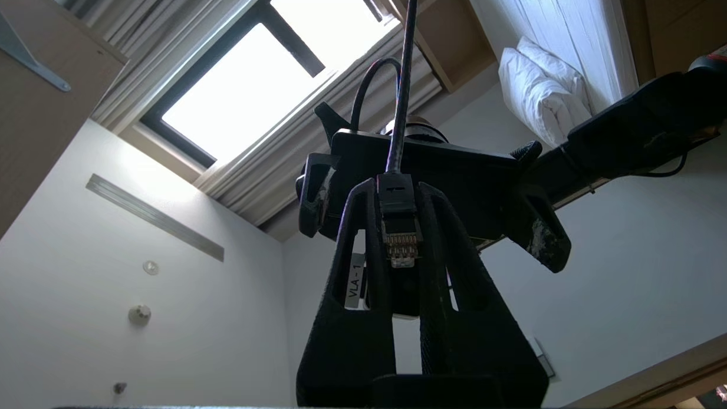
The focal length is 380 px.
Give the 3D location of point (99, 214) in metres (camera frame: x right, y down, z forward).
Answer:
(-1.261, 0.050, 1.818)

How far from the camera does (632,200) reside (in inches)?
66.80

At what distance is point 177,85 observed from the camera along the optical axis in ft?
7.763

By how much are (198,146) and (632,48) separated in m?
2.471

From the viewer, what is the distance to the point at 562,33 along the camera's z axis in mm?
1553

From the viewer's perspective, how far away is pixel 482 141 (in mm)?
2358

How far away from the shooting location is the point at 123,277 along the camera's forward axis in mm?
1720

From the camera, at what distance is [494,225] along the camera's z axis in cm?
22.3

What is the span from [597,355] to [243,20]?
2481 millimetres

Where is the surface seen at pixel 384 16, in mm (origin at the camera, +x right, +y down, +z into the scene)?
(135, -1193, 2419)

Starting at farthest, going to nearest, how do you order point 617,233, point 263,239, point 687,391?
point 263,239, point 617,233, point 687,391

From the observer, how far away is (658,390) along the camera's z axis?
1.330 meters

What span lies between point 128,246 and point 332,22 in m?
1.746

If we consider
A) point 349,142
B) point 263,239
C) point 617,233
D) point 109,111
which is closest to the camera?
point 349,142

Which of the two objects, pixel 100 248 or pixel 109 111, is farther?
pixel 109 111

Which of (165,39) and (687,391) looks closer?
(687,391)

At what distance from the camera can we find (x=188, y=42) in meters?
2.103

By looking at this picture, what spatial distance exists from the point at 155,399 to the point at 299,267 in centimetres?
133.0

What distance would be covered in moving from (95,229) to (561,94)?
84.57 inches

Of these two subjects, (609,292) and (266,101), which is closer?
(609,292)

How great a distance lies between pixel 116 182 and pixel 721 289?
2.731 m

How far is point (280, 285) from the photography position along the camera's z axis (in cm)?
269.4

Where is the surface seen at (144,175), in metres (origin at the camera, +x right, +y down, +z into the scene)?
(-1.288, -0.171, 2.248)
